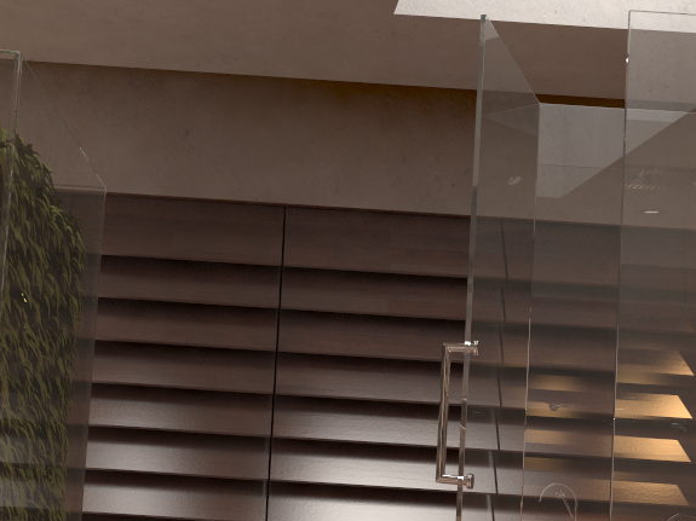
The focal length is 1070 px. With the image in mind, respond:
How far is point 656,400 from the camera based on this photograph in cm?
288

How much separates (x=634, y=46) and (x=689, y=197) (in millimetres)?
432

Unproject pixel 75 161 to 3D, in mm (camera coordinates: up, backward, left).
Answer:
(289, -3088, 791)

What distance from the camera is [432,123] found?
4.97 metres

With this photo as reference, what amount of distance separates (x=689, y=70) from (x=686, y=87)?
5 cm

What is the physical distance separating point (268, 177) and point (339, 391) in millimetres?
1018

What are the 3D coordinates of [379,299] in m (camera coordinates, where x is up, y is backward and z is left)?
(-0.17, -4.80, -0.14)

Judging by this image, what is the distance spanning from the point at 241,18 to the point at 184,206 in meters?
1.14

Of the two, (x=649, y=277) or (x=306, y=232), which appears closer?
(x=649, y=277)

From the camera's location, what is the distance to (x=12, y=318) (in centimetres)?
236

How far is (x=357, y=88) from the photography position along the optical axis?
4.96m

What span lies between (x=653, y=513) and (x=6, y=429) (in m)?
1.66

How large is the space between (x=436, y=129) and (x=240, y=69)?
3.15 ft

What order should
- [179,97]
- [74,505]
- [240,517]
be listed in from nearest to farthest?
[74,505] → [240,517] → [179,97]

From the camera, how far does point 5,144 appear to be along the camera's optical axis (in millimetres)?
2286

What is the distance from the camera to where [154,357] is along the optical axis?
15.4ft

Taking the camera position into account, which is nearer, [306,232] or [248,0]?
[248,0]

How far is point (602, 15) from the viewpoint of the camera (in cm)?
399

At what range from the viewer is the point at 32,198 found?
2511mm

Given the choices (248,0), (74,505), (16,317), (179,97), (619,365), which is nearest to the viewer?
(16,317)

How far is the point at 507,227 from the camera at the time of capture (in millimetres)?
3399

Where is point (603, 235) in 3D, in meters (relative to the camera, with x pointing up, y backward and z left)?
(0.08, -3.85, -0.88)

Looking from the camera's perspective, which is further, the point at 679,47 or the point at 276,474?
the point at 276,474
